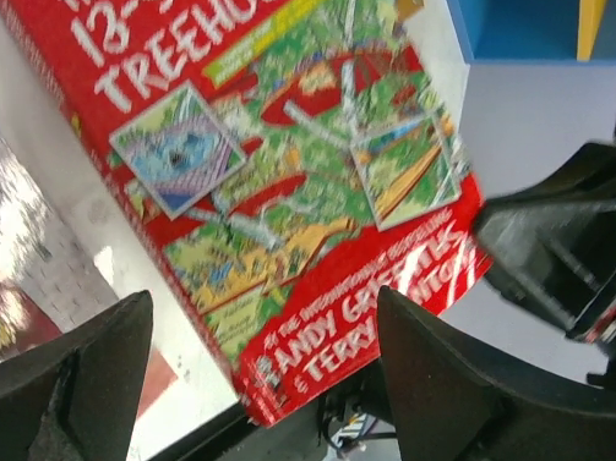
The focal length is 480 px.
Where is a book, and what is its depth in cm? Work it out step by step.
Pixel: (249, 99)
Edges: (123, 211), (405, 36)
Apparent span = sqrt((405 - 123)^2 + (211 - 36)^2) = 332 px
Physical span ≈ 13.2 cm
Depth = focal length * physical span / apparent span = 480 * 13.2 / 332 = 19.1 cm
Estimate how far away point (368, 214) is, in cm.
19.4
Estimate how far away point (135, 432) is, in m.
0.292
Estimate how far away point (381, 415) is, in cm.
53.8
